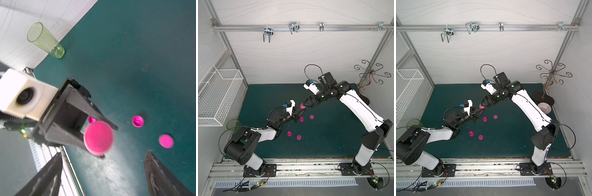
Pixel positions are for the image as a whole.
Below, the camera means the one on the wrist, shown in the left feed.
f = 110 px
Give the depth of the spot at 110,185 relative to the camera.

The distance between the lens and the spot at 110,185 is 34.7 centimetres.

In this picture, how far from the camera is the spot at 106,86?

The z-distance from the camera to the spot at 106,86 is 42.8 centimetres.

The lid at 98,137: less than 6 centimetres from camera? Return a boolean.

false

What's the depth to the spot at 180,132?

The spot at 180,132 has a depth from the camera of 30.8 centimetres.

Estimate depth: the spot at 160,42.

The estimated depth of the spot at 160,42 from the camera is 38.5 centimetres.

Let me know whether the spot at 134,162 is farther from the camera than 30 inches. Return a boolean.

false

